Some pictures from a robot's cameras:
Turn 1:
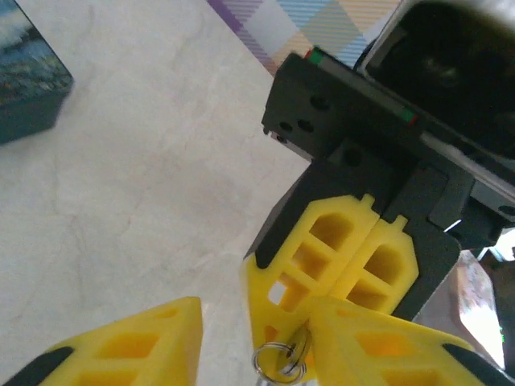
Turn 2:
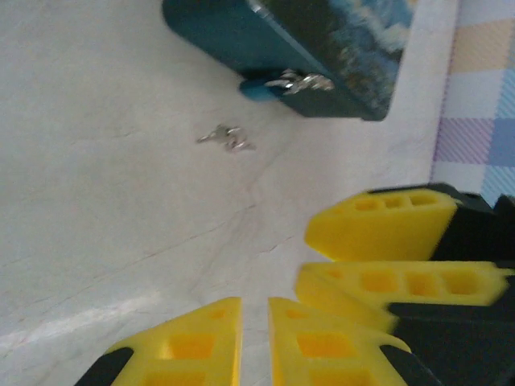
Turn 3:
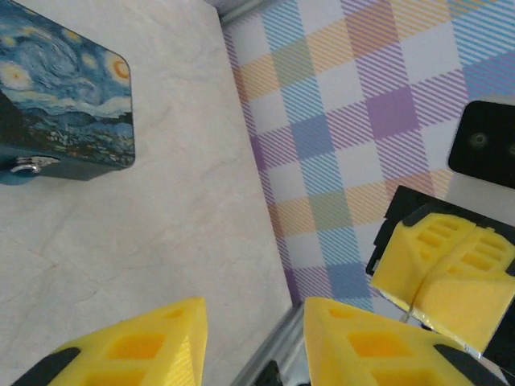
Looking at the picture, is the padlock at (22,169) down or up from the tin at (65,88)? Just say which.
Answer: down
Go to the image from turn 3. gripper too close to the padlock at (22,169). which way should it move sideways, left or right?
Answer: right
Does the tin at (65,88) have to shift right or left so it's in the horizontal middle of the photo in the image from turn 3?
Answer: right
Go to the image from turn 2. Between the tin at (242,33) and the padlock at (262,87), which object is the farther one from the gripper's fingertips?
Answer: the padlock
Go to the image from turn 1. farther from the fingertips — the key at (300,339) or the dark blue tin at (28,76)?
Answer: the dark blue tin
